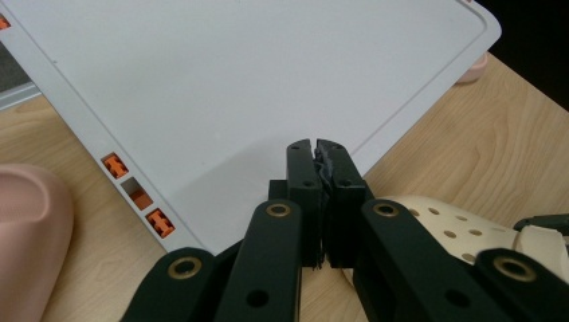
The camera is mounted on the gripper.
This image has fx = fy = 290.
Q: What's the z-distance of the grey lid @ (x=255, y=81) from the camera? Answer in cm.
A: Close to 13.2 cm.
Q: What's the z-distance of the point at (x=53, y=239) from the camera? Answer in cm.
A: Close to 21.3 cm.
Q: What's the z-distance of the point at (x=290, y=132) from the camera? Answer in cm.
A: Close to 12.3 cm.
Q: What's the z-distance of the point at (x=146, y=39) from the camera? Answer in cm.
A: Close to 12.9 cm.
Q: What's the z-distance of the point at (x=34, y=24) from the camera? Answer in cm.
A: Close to 12.1 cm.
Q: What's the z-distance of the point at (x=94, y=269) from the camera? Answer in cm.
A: Close to 23.3 cm.
